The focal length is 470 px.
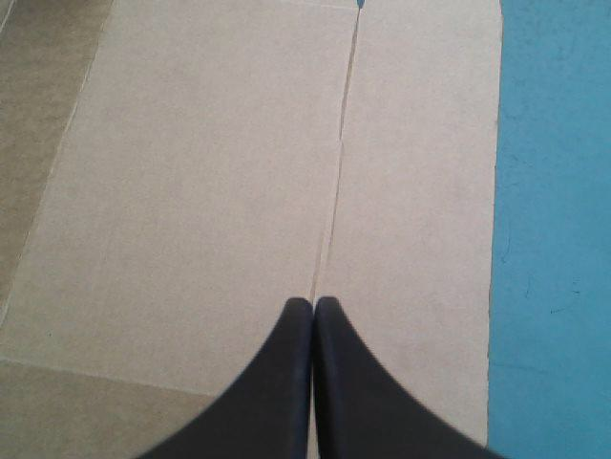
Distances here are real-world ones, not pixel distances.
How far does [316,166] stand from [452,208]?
88 millimetres

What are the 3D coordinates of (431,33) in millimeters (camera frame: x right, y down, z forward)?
(90, -123, 336)

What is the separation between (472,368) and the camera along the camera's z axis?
25.5 centimetres

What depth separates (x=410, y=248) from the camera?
281 millimetres

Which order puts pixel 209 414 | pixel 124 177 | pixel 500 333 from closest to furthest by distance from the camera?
pixel 209 414 < pixel 500 333 < pixel 124 177

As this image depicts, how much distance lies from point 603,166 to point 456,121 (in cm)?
9.2

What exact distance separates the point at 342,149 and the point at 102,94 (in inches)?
6.72

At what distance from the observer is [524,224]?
0.284 m

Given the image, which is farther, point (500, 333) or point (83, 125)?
point (83, 125)

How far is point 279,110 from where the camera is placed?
0.320 meters

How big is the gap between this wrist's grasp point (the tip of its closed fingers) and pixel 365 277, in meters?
0.157

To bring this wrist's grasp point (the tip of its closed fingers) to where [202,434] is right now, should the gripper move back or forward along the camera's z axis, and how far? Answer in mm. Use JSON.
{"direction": "back", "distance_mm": 58}

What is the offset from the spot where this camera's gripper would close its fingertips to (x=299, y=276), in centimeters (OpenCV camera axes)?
(-0.4, 0.8, 15.4)

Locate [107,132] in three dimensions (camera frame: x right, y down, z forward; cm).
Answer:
(-13.2, -5.0, 31.8)

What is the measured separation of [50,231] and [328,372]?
0.867 feet

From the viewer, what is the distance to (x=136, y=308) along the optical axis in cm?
27.3

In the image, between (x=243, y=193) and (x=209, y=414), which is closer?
(x=209, y=414)

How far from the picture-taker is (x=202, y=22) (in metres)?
0.348

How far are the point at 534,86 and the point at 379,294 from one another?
17.5cm

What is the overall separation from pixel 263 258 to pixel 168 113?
0.403ft

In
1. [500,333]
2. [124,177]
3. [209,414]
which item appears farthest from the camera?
[124,177]

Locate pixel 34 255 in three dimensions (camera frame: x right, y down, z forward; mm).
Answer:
(-163, 29, 288)

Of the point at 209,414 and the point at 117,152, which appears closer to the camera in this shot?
the point at 209,414

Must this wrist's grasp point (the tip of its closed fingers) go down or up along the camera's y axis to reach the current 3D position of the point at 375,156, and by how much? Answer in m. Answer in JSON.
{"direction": "up", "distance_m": 0.065}

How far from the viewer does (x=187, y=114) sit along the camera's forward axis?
0.320 metres

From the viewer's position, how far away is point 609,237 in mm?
277

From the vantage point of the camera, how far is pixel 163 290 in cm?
27.6
